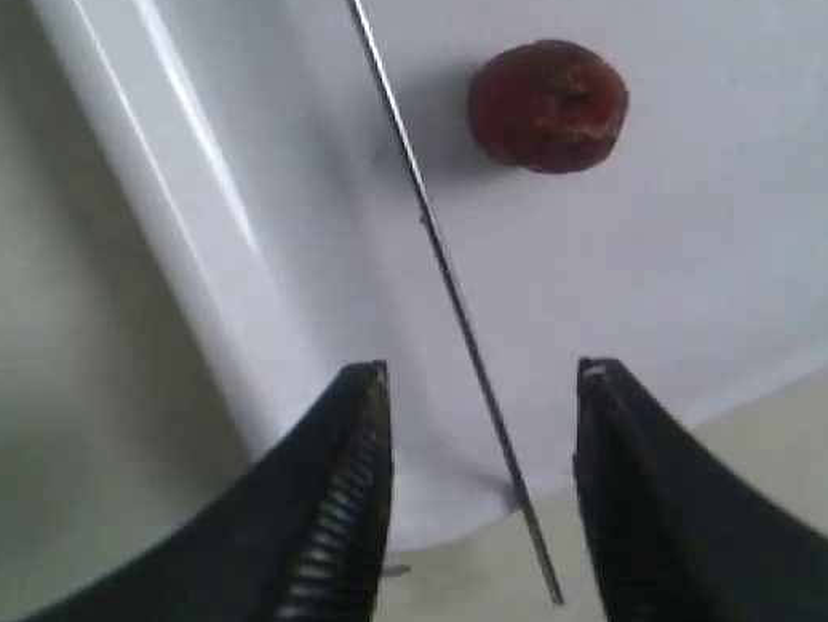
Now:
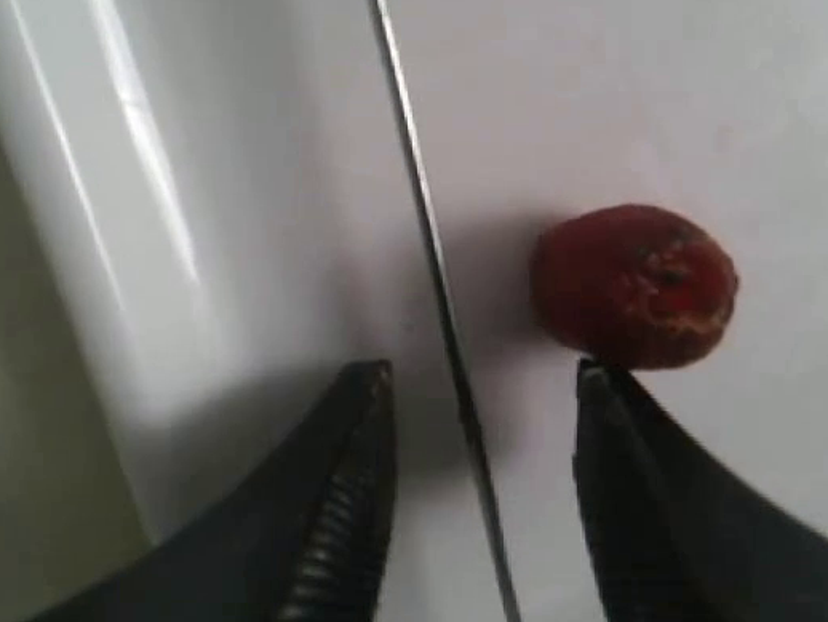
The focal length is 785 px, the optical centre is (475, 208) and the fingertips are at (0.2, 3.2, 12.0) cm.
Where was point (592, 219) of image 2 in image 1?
[510, 55]
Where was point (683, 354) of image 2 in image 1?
[584, 157]
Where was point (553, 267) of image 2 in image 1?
[483, 98]
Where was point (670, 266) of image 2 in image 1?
[571, 85]
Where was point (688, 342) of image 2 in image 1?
[586, 147]
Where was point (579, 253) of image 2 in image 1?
[501, 84]
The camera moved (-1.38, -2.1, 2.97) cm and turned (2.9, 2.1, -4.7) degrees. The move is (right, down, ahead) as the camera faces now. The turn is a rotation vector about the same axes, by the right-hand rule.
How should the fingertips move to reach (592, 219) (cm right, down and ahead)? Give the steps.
In image 1: (510, 55)
Lens distortion: small
Without the rotation = (510, 55) rotated by (-2.9, -2.1, 4.7) degrees = (492, 98)
Parallax in y = 98 - 219 = -121 px
Pixels from centre = 98 - 208 = -110 px
Depth = (focal length × move down - pixels from centre × move ahead) / parallax = (785 × (-2.1) - (-110) × 2.97) / (-121) = (-1648.5 - (-326.7)) / (-121) = -1321.8 / (-121) = 10.9 cm
Right of the camera = (x - centre x) × depth / focal length = (592 - 475) × 10.9 / 785 = 1.6 cm
Down from the camera = (y - centre y) × depth / focal length = (219 - 208) × 10.9 / 785 = 0.2 cm
Offset = (right, down, depth) - fingertips = (1.6, 0.2, 10.9) - (0.2, 3.2, 12.0) = (1.4, -3.0, -1.1) cm
Between the fingers? no
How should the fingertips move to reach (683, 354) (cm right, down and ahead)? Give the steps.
In image 1: (584, 157)
Lens distortion: small
Without the rotation = (584, 157) rotated by (-2.9, -2.1, 4.7) degrees = (557, 205)
Parallax in y = 205 - 354 = -149 px
Pixels from centre = 205 - 208 = -3 px
Depth = (focal length × move down - pixels from centre × move ahead) / parallax = (785 × (-2.1) - (-3) × 2.97) / (-149) = (-1648.5 - (-8.91)) / (-149) = -1639.59 / (-149) = 11.0 cm
Right of the camera = (x - centre x) × depth / focal length = (683 - 475) × 11.0 / 785 = 2.9 cm
Down from the camera = (y - centre y) × depth / focal length = (354 - 208) × 11.0 / 785 = 2.0 cm
Offset = (right, down, depth) - fingertips = (2.9, 2.0, 11.0) - (0.2, 3.2, 12.0) = (2.7, -1.2, -1.0) cm
Between the fingers? maybe
